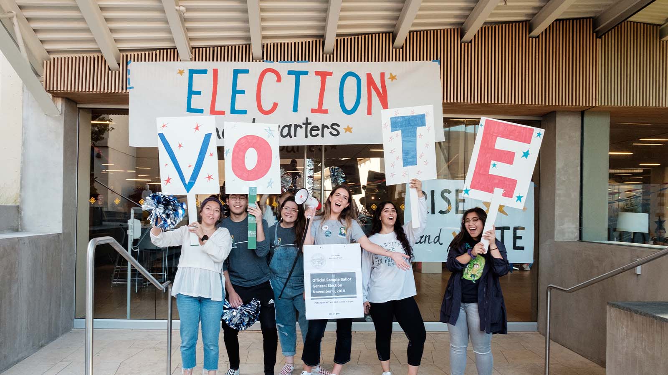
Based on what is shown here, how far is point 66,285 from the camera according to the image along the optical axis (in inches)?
229

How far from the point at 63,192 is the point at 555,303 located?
5674 millimetres

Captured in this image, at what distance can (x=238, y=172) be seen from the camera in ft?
13.1

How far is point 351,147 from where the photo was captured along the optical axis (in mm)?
5980

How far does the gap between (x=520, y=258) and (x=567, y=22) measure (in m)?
2.73

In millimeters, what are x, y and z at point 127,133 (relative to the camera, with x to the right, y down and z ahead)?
(-2468, -643, 6176)

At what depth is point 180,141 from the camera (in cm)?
383

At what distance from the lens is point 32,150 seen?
570 cm

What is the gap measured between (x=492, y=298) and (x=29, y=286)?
14.0 feet

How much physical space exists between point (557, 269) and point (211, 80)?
434 cm

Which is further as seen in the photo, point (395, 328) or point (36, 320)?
point (395, 328)

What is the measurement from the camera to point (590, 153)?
5930 millimetres

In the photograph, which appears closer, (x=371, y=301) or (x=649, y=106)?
(x=371, y=301)

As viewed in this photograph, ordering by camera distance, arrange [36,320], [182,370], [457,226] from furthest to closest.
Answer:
[457,226], [36,320], [182,370]

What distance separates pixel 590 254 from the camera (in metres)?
5.27

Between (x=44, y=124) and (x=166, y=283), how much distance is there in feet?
9.29

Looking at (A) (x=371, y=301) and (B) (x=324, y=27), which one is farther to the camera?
(B) (x=324, y=27)

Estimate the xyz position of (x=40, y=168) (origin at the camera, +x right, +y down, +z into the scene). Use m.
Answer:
(-3.24, -0.21, 5.70)

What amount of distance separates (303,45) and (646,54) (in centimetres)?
373

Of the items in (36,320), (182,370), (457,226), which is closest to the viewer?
(182,370)

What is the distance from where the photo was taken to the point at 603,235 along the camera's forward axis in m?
5.78

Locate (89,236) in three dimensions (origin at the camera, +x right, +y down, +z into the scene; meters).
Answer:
(-2.90, 0.59, 6.12)

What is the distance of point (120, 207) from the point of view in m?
6.07
